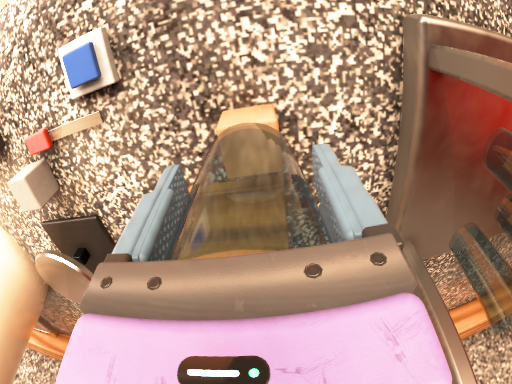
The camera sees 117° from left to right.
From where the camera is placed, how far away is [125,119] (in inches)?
9.19

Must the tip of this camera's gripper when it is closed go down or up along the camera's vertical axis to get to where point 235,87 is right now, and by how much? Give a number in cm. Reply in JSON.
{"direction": "up", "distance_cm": 8.7}

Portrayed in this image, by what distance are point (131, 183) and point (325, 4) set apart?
0.284m

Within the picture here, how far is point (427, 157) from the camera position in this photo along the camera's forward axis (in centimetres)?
21.9

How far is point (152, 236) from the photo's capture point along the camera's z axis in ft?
0.320

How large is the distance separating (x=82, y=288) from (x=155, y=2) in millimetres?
364

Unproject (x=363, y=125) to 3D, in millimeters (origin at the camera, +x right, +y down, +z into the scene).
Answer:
(113, -70, 242)

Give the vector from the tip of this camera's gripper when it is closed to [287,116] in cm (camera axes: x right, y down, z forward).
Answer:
(3.6, -6.3, 8.5)

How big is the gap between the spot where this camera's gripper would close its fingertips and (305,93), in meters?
0.121

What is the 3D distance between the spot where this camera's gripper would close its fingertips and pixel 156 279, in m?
0.099

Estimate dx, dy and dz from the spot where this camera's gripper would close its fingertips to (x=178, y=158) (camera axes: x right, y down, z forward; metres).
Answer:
(-0.079, -0.025, 0.109)

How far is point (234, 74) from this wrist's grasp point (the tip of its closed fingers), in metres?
0.115

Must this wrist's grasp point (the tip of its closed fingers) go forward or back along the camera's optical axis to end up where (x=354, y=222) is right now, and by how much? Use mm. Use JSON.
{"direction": "back", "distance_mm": 68}

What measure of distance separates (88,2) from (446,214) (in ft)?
1.577

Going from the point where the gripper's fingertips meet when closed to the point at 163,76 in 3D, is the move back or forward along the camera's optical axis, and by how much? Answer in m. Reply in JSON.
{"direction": "forward", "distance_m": 0.058}

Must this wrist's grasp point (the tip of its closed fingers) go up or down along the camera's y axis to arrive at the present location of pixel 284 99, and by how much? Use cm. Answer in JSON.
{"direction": "up", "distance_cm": 7.7}

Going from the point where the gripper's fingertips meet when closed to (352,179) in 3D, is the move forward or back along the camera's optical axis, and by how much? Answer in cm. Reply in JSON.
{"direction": "back", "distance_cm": 4.7}

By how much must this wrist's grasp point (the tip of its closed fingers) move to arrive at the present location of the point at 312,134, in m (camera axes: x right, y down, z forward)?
(0.063, -0.048, 0.096)

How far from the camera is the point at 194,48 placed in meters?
0.198

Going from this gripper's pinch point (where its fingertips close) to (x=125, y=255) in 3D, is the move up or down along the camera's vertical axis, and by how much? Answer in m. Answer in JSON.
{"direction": "down", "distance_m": 0.035}
